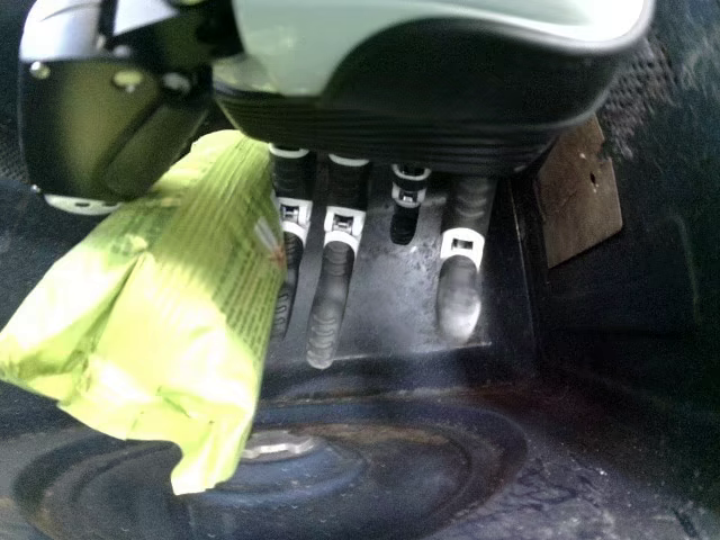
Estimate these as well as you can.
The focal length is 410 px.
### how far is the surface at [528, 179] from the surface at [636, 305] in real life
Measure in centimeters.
15.6cm

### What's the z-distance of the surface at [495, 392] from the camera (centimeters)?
26.1cm

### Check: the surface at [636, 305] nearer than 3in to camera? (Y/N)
N

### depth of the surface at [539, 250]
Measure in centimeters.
26.4cm

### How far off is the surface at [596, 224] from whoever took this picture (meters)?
0.157m

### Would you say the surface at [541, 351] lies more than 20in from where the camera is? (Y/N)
N

